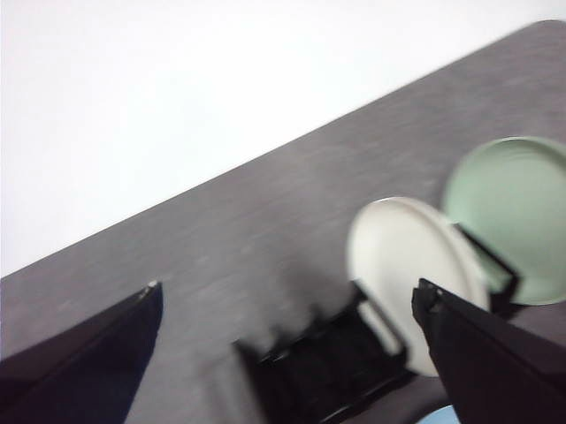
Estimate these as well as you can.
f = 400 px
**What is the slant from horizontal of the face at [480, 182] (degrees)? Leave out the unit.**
73

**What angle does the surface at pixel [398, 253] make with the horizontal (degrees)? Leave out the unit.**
66

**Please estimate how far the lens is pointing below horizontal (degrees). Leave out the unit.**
44

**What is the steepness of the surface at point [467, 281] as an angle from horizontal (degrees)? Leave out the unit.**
78

